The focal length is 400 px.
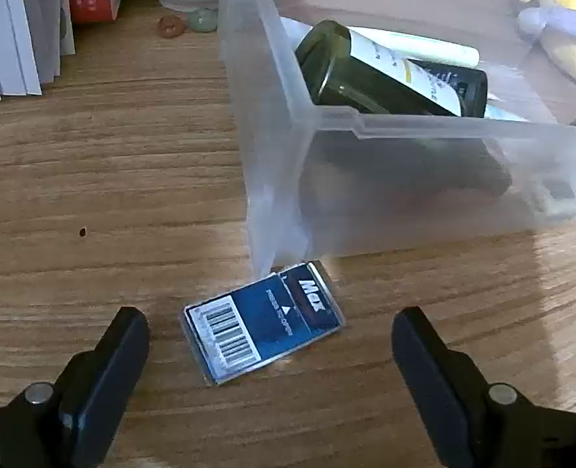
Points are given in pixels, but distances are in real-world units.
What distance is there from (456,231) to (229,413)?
4.53 inches

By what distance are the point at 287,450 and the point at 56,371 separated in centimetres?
8.0

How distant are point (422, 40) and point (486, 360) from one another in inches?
7.86

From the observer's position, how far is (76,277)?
13.1cm

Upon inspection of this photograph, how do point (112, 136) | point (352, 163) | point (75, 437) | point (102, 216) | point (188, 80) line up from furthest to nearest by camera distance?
point (188, 80)
point (112, 136)
point (102, 216)
point (352, 163)
point (75, 437)

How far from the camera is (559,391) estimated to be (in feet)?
0.449

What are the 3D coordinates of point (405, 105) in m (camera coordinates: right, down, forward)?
(0.033, -0.035, 0.104)

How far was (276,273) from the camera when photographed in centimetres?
14.0

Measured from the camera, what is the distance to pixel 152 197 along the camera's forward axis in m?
0.156

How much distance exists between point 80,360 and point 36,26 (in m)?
0.161

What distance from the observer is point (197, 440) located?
0.364 feet

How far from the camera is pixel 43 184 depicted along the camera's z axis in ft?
0.489

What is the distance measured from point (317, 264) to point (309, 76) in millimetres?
74

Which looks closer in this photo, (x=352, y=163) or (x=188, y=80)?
(x=352, y=163)

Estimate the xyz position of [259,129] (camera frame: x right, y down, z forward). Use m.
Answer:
(-0.009, -0.032, 0.120)

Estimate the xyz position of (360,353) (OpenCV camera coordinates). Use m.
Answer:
(0.026, 0.043, 0.136)

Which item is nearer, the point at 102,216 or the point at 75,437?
the point at 75,437

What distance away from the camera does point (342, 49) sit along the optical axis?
98 mm

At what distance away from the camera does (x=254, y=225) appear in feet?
0.467

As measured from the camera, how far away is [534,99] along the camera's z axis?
0.858ft

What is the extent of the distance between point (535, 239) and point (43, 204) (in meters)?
0.235

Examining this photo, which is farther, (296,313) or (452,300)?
(452,300)

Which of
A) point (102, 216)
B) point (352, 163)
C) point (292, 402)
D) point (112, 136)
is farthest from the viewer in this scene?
point (112, 136)
